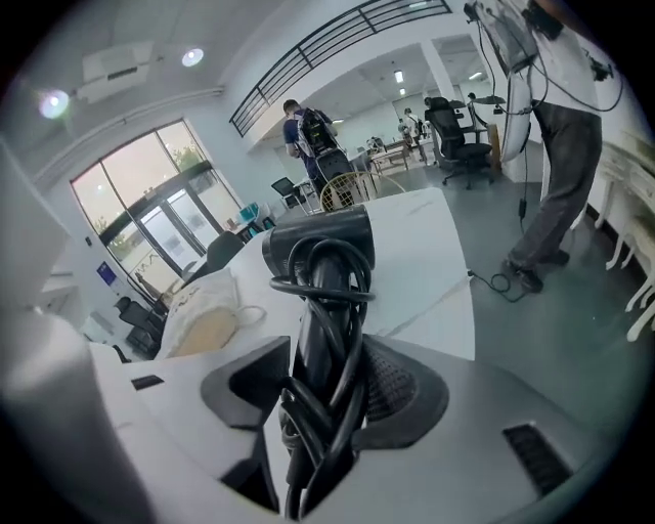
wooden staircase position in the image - Wooden staircase not found.
viewer distance to the spot at (358, 154) - 1.89 meters.
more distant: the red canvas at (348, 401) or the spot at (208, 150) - Red canvas not visible.
distance camera to the bag at (206, 318) - 0.20 meters.
